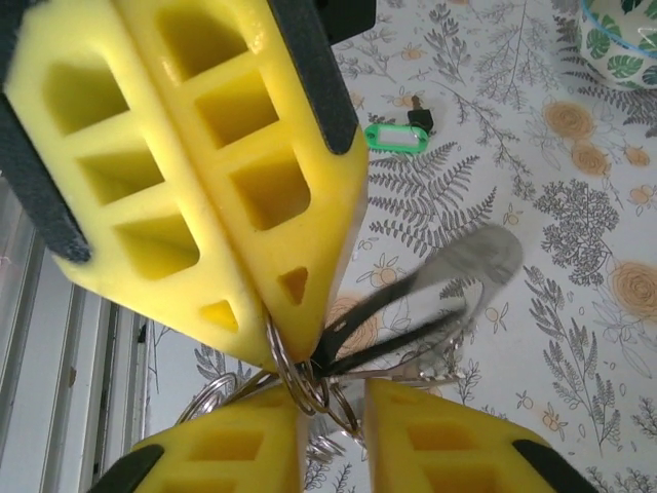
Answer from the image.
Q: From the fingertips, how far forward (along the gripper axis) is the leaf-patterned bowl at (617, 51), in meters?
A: 0.256 meters.
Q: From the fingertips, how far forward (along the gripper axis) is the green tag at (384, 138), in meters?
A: 0.235 meters.
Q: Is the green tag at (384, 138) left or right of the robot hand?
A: Right.
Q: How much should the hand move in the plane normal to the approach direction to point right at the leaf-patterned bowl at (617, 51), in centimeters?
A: Right by 21.3 centimeters and up by 7.8 centimeters.
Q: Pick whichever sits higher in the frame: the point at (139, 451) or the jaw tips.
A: The jaw tips.
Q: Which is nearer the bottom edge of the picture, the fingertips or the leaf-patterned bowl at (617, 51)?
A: The fingertips.
